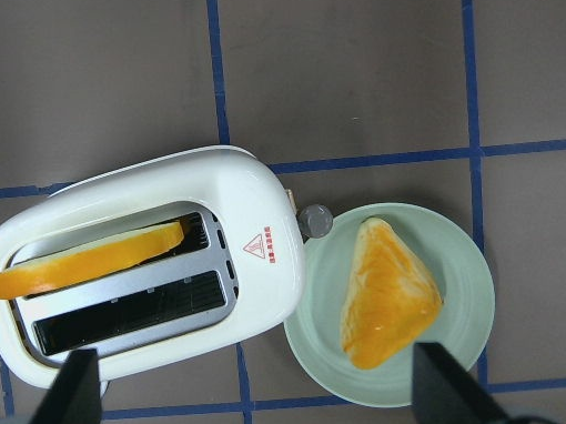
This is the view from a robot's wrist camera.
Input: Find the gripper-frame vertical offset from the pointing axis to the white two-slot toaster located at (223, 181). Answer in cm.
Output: 3.4 up
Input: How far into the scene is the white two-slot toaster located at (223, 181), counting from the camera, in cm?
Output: 34.0
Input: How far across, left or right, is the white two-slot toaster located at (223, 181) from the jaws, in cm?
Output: 0.7 left
